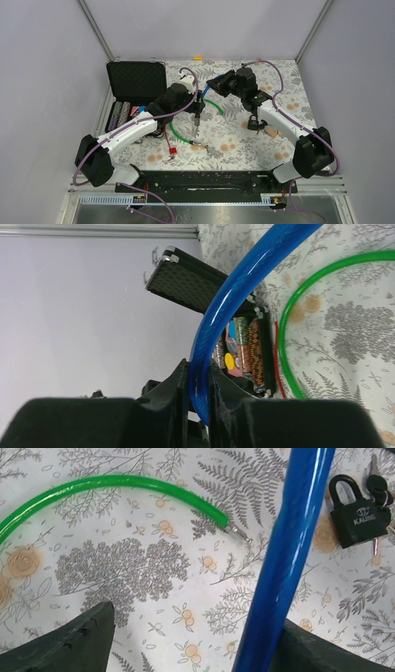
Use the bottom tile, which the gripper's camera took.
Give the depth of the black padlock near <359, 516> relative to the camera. 38.8 cm
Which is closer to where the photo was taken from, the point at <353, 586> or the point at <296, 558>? The point at <296, 558>
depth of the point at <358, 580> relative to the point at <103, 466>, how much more 6.1 cm
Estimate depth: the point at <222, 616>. 34.6 cm
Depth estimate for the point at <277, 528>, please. 9.3 cm
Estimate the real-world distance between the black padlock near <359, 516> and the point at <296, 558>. 34.1 cm
